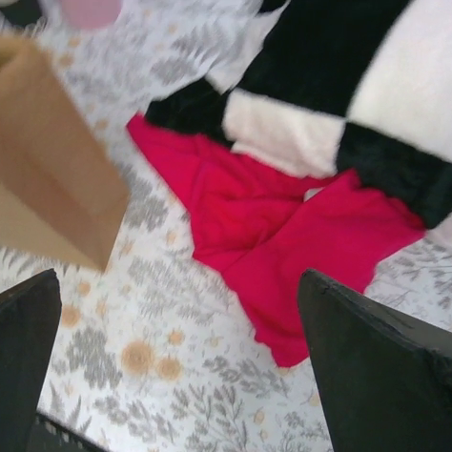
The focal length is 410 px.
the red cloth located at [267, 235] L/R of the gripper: Right
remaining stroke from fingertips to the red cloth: 10.0 inches
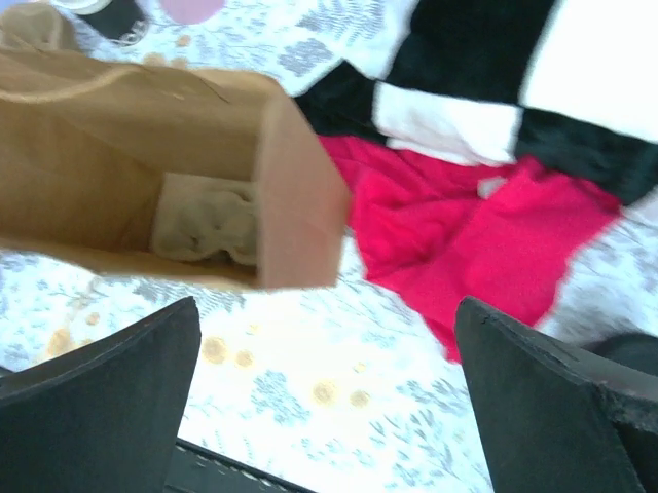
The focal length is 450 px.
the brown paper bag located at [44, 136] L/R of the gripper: Left
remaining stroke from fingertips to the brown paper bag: 9.6 inches
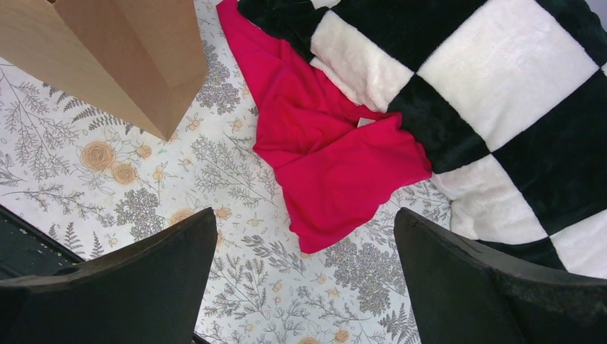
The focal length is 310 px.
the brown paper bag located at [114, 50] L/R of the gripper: Left
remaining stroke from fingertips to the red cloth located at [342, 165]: 9.1 inches
